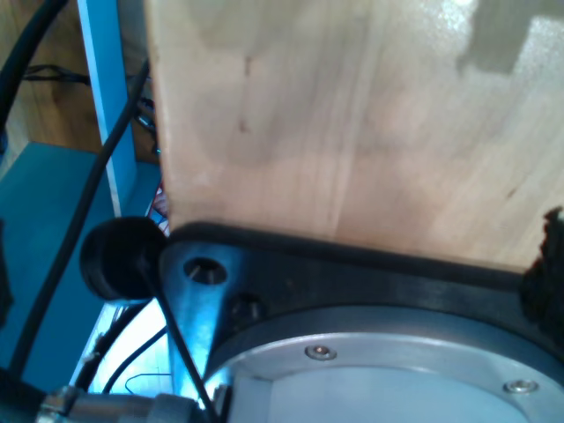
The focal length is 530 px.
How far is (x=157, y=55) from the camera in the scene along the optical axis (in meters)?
0.105

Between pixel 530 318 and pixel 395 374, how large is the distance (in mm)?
36

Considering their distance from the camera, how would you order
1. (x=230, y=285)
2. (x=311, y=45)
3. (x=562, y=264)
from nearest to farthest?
(x=311, y=45) → (x=562, y=264) → (x=230, y=285)

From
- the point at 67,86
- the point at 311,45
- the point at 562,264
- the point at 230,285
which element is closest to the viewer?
the point at 311,45

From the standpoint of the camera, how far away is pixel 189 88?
10.9 cm

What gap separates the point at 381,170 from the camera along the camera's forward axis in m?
0.118

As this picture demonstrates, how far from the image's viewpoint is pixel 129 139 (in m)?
1.105

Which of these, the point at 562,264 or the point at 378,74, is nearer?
the point at 378,74

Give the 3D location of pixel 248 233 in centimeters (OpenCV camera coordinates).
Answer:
(-0.8, 0.5, 13.7)

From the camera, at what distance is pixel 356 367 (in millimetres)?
138

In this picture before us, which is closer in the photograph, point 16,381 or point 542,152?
point 542,152

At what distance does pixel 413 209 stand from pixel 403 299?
0.093 ft

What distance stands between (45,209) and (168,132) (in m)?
1.108

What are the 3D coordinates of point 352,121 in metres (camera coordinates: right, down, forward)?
(0.015, -0.019, 0.110)

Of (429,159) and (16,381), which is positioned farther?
(16,381)

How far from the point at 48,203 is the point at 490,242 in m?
1.138

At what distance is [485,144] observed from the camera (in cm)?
11.0

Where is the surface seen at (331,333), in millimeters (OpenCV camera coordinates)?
(14, 31, 142)

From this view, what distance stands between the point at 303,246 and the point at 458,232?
0.123ft

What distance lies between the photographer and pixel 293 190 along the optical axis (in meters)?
0.126

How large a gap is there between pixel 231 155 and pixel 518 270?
77mm

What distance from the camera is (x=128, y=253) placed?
151 mm

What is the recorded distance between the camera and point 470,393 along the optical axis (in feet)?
0.447
